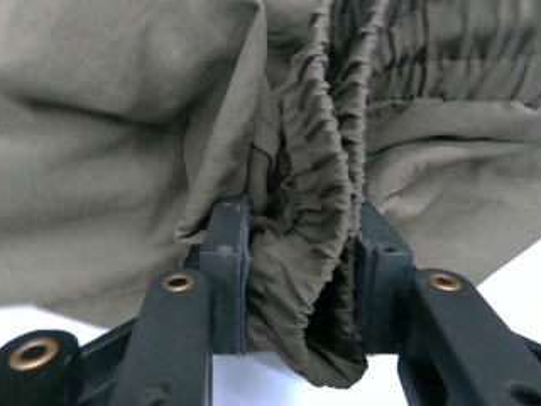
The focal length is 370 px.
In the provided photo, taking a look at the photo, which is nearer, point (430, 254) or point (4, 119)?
point (4, 119)

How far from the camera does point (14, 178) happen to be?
0.329ft

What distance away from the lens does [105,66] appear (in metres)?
0.10

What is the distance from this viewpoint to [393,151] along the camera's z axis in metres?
0.14

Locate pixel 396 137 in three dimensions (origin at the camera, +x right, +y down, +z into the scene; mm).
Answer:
(46, -24, 136)

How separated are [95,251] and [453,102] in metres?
0.13

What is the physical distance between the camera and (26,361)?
0.06 metres

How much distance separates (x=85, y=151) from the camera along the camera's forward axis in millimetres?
109

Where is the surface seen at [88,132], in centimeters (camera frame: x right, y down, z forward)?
(-5.6, -2.1, 11.0)

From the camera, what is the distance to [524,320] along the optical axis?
169 mm

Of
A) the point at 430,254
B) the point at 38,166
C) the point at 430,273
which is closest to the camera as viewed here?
the point at 430,273

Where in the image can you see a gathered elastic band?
(325, 210)

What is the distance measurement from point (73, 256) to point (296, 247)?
69mm

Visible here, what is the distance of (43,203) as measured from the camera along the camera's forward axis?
0.10 meters

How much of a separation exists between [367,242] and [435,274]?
15 millimetres

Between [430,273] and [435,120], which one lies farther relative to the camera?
[435,120]

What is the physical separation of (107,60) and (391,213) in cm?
10.7

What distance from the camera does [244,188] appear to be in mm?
107
